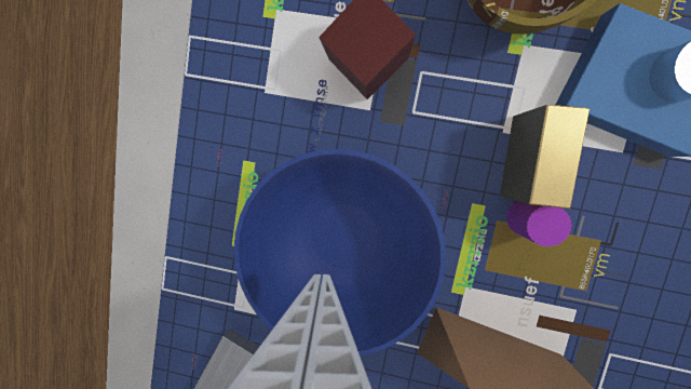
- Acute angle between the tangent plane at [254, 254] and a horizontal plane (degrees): 72
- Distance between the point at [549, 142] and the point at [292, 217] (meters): 0.174
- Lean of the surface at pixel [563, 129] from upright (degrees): 90
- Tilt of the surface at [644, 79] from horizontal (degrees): 2
